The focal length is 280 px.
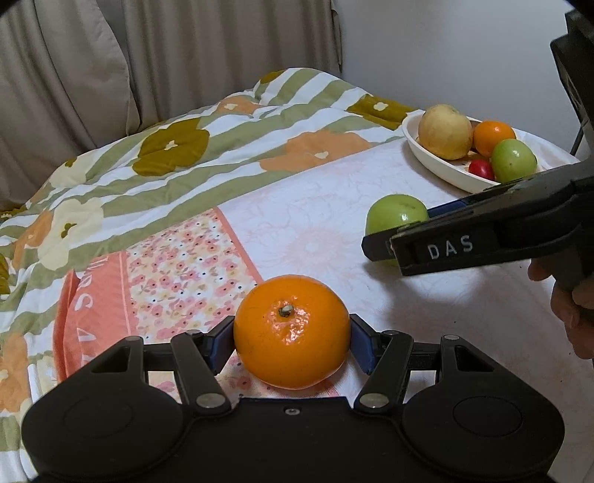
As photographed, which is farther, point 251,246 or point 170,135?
point 170,135

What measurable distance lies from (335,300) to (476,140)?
28.2cm

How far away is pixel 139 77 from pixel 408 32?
1.090 metres

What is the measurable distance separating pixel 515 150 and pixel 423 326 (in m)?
0.209

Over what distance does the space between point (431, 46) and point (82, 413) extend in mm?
1225

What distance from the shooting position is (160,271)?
22.3cm

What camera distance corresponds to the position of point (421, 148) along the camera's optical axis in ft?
0.832

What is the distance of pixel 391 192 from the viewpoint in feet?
0.854

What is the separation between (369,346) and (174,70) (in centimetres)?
127.3

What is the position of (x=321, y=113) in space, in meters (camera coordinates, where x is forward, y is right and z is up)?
(0.749, 0.087, 0.433)

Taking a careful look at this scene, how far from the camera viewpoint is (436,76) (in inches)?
31.35

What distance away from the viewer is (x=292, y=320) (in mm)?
120

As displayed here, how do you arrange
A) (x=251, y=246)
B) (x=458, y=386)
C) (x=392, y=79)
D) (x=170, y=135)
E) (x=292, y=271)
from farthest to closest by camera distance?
(x=392, y=79) → (x=170, y=135) → (x=251, y=246) → (x=292, y=271) → (x=458, y=386)

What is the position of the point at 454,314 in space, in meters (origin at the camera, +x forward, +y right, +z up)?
(0.170, 0.116, -0.040)

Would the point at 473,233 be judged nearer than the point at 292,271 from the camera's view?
Yes

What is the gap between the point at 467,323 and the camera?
0.537 feet

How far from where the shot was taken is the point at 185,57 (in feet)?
2.930

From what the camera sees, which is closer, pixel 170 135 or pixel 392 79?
pixel 170 135

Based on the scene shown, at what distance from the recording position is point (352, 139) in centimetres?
67.4

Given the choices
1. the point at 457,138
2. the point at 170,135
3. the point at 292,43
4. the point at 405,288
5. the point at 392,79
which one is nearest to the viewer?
the point at 405,288

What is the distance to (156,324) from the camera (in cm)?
18.8

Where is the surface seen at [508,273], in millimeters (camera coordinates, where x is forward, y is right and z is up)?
(184, 184, -13)

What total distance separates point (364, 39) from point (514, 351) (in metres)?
1.385
